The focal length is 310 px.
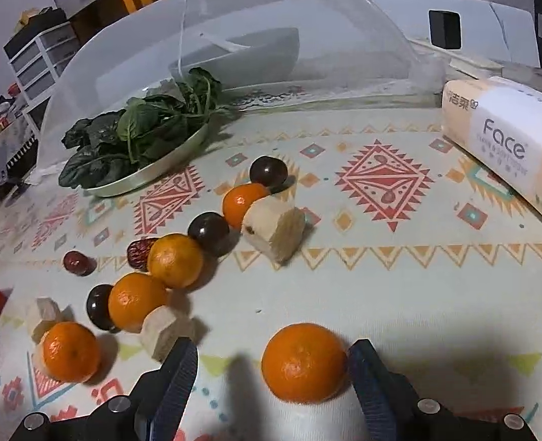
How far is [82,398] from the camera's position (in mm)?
136

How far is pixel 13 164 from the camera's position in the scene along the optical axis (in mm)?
1172

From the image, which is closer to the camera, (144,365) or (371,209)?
(144,365)

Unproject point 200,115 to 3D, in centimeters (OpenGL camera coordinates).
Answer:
(-7.1, 11.0, -30.1)

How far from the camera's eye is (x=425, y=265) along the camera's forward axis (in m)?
0.153

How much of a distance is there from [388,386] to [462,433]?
2.8 centimetres

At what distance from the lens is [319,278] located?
16.4 cm

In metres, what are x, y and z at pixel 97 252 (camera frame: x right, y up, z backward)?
(-0.150, -0.024, -0.238)

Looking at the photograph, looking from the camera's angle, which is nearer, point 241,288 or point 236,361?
point 236,361

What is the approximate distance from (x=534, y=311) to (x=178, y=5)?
543 millimetres

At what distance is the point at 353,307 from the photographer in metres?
0.146

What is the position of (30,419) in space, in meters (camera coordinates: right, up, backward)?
(-0.069, -0.053, -0.054)

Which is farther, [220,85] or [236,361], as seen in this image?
[220,85]

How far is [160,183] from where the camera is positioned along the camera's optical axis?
0.955 feet

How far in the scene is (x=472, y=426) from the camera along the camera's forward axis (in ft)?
0.190

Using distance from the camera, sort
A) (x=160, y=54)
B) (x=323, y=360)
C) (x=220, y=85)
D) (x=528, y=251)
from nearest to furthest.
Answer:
(x=323, y=360) → (x=528, y=251) → (x=220, y=85) → (x=160, y=54)

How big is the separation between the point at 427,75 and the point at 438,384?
0.279 m

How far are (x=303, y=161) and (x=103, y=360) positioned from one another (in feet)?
0.689

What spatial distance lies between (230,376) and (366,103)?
299 mm

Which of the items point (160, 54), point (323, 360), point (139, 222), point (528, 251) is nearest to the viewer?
point (323, 360)

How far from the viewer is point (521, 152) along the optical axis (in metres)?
0.149

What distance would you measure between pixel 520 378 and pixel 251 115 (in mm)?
358

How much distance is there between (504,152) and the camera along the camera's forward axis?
0.165 metres
